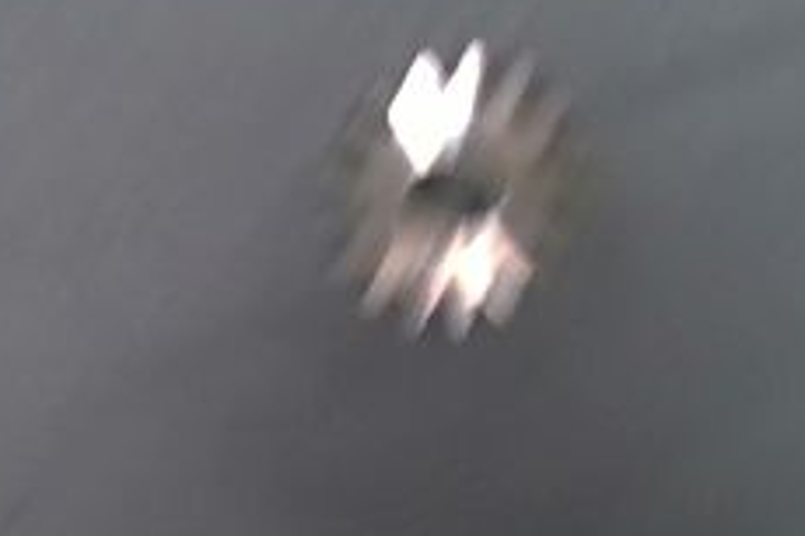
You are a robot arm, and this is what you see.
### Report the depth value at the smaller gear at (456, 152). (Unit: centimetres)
22.7 centimetres

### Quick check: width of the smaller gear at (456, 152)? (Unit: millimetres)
38 millimetres

